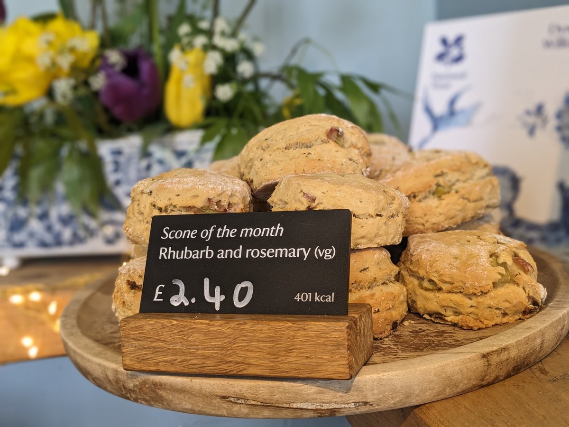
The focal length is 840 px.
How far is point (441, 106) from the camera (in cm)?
70.9
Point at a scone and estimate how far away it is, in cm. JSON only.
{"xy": [470, 279], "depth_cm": 40.2}
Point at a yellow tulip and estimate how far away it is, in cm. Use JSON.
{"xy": [187, 88], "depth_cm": 65.6}
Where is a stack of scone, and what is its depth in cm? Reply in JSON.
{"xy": [379, 220], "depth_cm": 38.8}
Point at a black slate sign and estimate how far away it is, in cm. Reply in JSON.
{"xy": [249, 264], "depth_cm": 37.1}
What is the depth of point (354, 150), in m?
0.427
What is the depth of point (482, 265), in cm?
40.3
